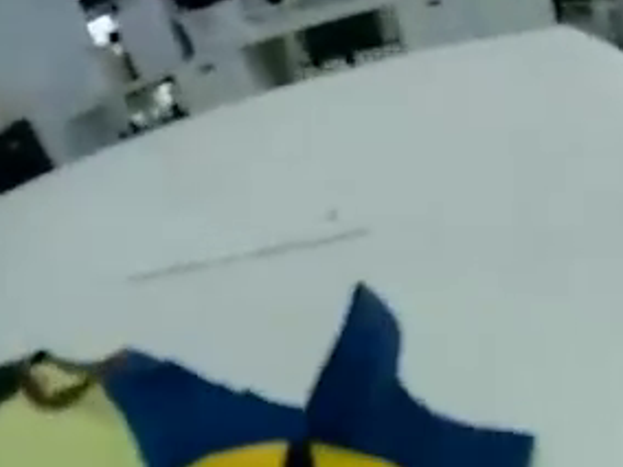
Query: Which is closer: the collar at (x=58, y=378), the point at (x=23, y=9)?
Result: The collar at (x=58, y=378).
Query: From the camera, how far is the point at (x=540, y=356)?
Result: 0.241 metres.
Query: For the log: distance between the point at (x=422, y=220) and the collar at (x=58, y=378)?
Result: 0.353 metres.
